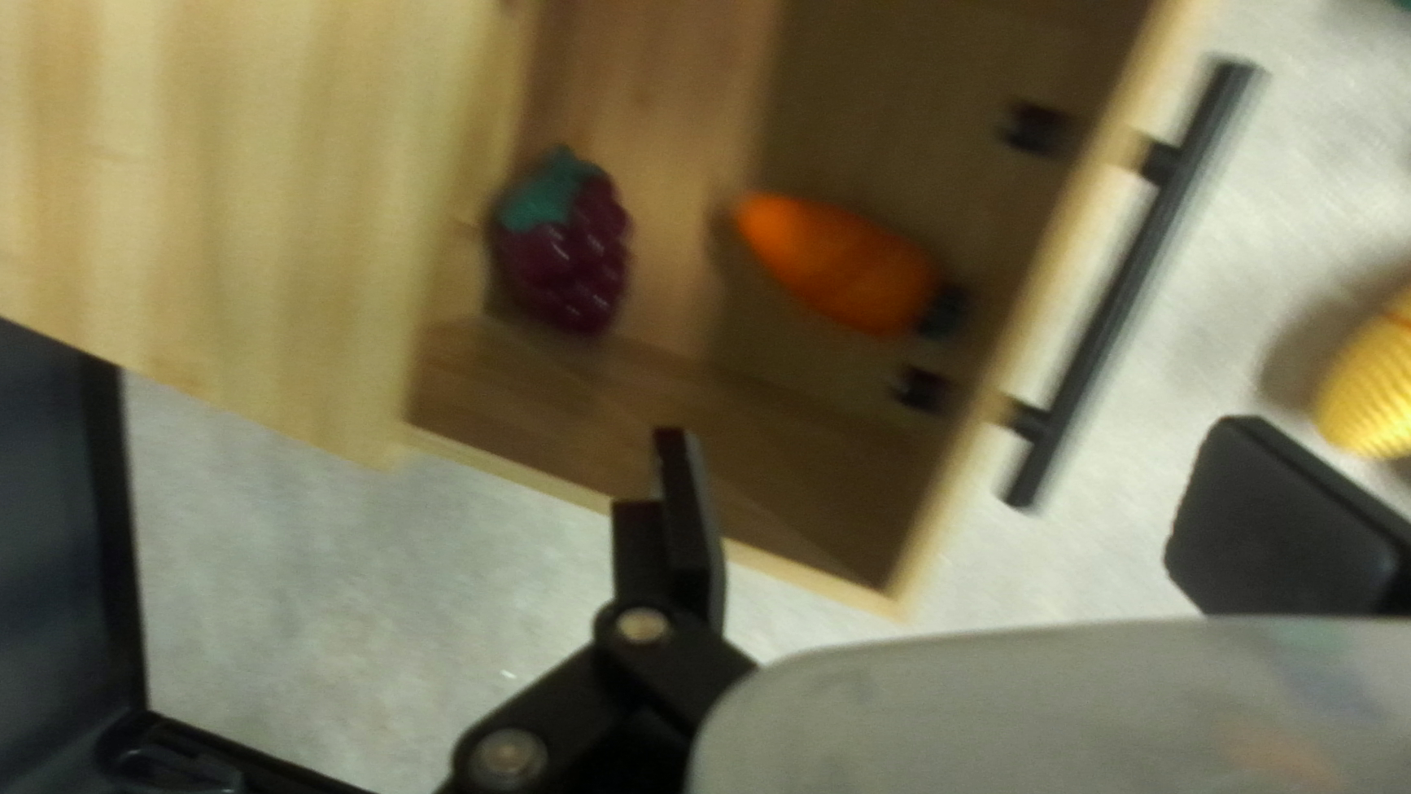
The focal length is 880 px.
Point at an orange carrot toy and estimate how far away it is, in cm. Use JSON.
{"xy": [841, 265], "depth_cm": 30.5}
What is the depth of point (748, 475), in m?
0.26
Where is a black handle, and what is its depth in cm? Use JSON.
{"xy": [1134, 289], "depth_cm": 23.3}
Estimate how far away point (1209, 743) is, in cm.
7.1
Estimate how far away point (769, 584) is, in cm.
38.9
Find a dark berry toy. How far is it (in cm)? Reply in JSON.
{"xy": [567, 251], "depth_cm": 32.4}
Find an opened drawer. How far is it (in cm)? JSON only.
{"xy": [971, 446], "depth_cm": 19.9}
